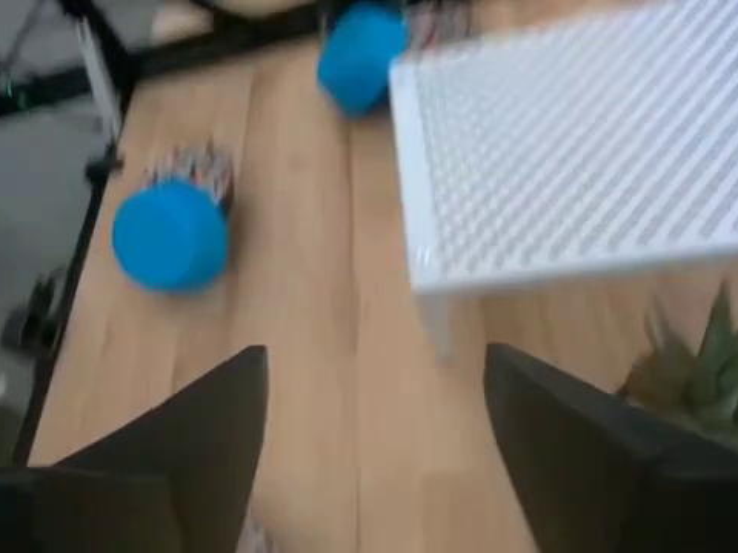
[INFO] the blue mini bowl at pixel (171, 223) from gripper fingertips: 402 mm
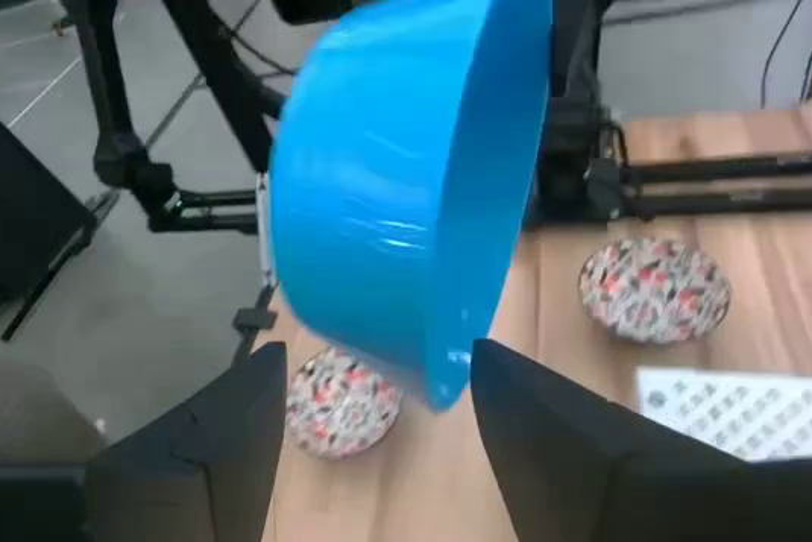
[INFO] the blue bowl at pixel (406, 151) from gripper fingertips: 47 mm
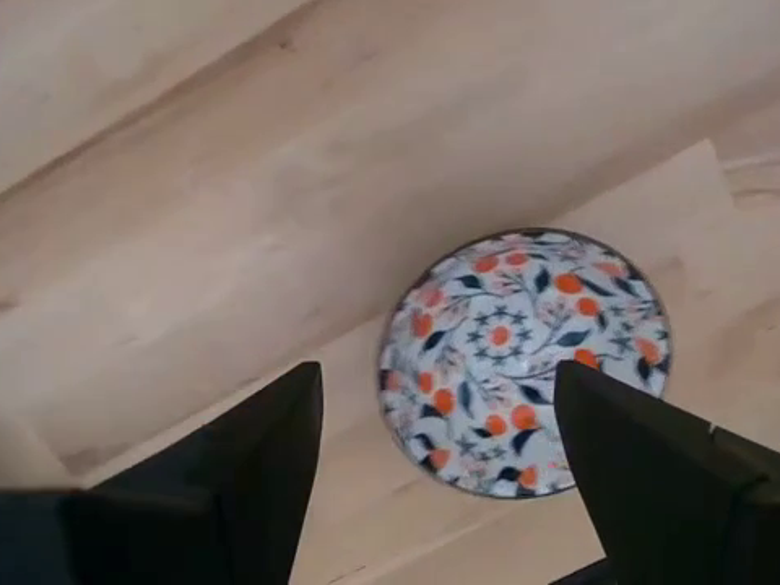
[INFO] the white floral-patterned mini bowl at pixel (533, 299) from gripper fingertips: 155 mm
